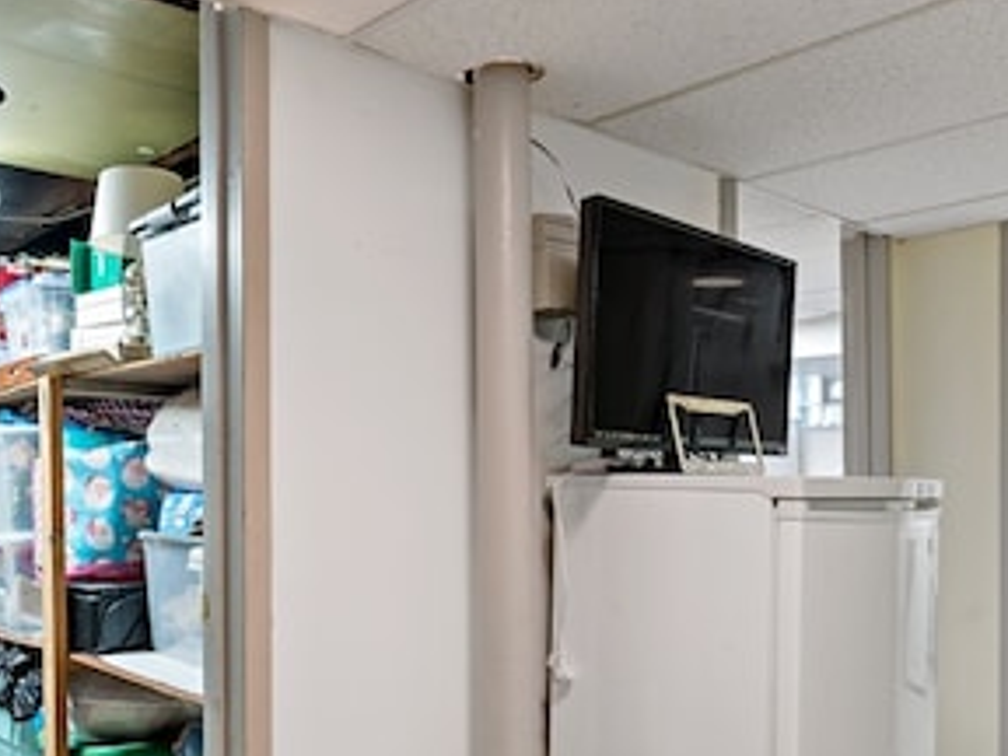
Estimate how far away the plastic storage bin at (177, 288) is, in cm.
254.3
